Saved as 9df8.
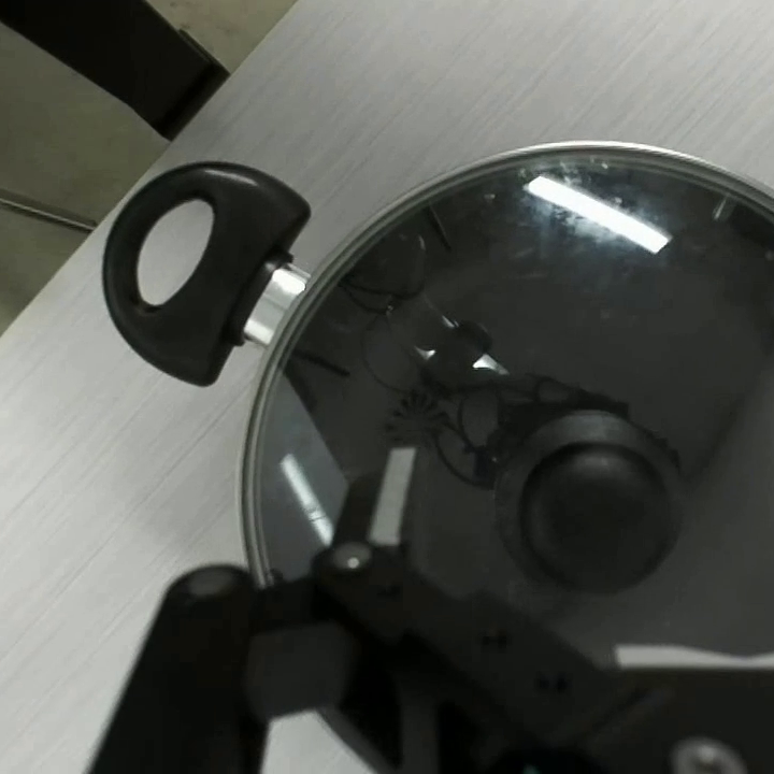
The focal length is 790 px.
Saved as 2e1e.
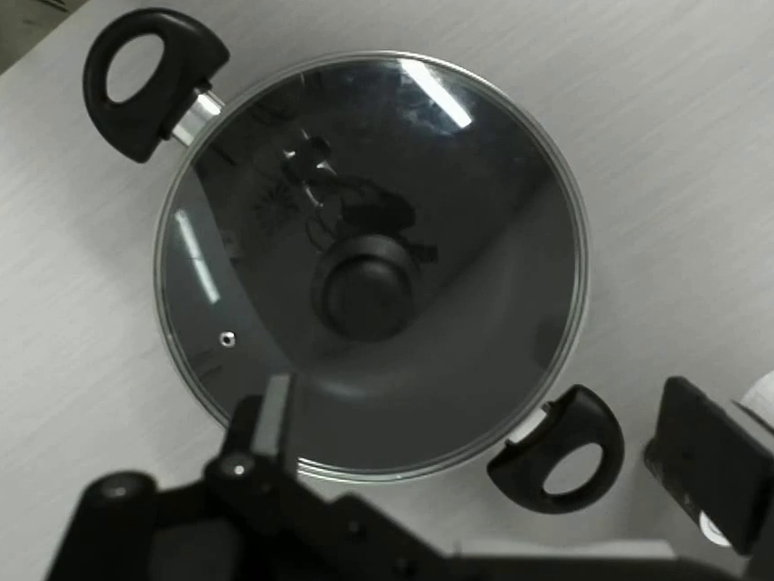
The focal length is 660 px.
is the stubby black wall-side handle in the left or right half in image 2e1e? right
